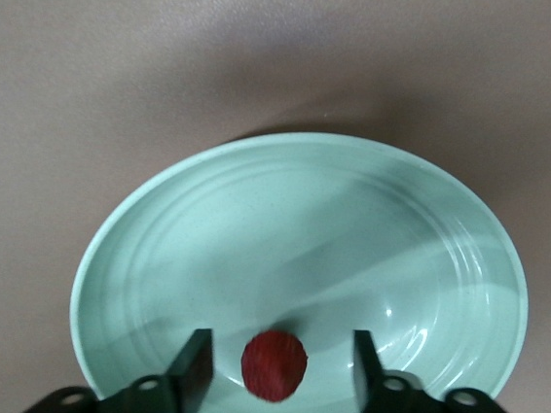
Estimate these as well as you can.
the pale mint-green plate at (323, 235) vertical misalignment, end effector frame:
Up: 5cm
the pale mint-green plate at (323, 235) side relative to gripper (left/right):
Right
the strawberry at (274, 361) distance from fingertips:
1cm
